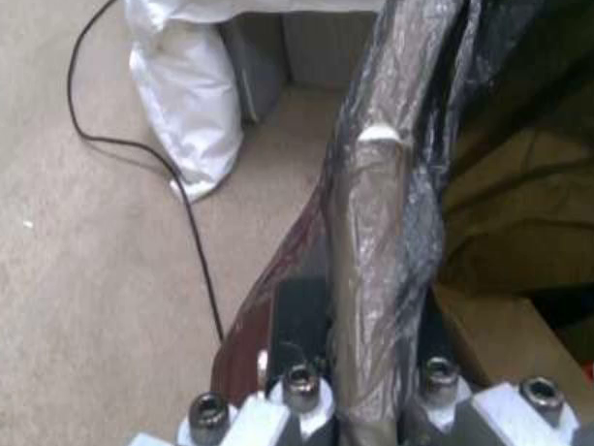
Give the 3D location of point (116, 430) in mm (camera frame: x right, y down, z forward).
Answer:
(-222, 191, 574)

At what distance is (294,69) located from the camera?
0.85 m

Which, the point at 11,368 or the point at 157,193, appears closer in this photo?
the point at 11,368

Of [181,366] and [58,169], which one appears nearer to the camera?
[181,366]

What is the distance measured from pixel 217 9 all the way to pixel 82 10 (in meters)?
0.64

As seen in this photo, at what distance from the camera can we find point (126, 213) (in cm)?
76.0

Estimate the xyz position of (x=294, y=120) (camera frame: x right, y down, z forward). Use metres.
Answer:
(-0.005, -0.131, 0.817)

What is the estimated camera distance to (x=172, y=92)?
695mm

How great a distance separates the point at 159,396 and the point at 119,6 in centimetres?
78.4

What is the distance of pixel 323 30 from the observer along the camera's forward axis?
0.79m

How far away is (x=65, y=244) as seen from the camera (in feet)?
2.44

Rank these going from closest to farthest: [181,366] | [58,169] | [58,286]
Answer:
[181,366]
[58,286]
[58,169]

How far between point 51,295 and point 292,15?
0.50 meters

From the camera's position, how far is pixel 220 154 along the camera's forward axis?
2.425 ft

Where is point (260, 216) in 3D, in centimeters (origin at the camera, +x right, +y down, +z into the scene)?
(-5.6, -0.7, 71.9)

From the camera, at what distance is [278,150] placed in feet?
2.58

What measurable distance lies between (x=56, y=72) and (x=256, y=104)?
1.596ft

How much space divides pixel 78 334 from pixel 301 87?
478mm

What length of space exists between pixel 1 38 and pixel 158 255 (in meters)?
0.71

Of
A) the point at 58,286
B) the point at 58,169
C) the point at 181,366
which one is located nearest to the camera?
the point at 181,366

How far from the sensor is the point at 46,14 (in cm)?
113.1

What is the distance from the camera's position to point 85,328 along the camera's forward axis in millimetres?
657

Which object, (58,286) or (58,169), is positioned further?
(58,169)
